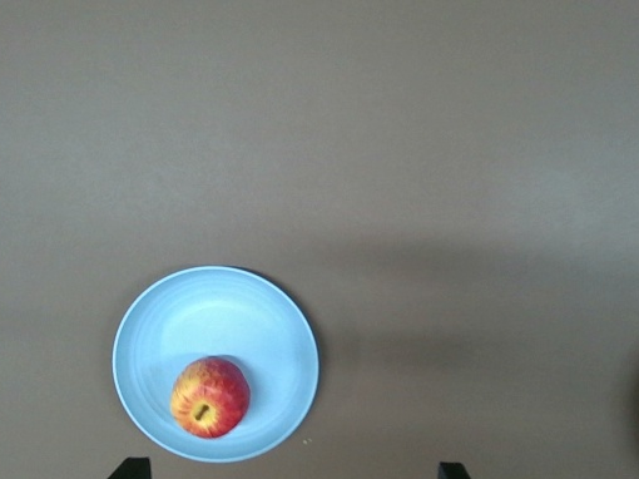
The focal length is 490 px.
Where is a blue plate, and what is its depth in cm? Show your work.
Position in the image: (212, 310)
Opposite edges: (113, 364), (318, 364)
Span in pixels = 318 − 113 = 205 px
Physical span ≈ 20.0 cm
Depth = focal length × physical span ÷ span in pixels = 490 × 20.0 ÷ 205 = 47.8 cm
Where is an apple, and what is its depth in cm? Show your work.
Position in the image: (209, 404)
Opposite edges: (181, 426), (239, 368)
Span in pixels = √((239 − 181)² + (426 − 368)²) = 82 px
Physical span ≈ 7.3 cm
Depth = focal length × physical span ÷ span in pixels = 490 × 7.3 ÷ 82 = 43.6 cm
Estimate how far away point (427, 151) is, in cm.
46.8
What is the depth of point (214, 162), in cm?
46.2
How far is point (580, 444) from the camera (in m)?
0.530
